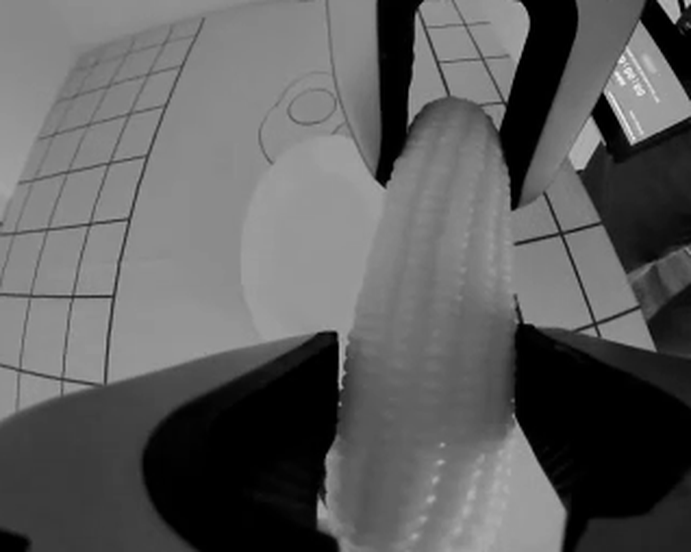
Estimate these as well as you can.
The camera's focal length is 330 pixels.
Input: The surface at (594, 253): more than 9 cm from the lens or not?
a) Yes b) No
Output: a
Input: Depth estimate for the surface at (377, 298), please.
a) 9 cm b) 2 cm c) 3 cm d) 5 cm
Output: a
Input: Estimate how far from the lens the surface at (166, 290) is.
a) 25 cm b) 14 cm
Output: a
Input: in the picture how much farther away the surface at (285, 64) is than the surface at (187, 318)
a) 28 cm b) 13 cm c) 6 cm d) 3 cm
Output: c
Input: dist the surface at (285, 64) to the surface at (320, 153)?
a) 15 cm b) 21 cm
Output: a
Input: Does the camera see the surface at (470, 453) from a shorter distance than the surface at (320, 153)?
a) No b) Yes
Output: b
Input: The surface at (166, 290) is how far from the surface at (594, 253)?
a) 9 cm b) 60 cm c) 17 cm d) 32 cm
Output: d
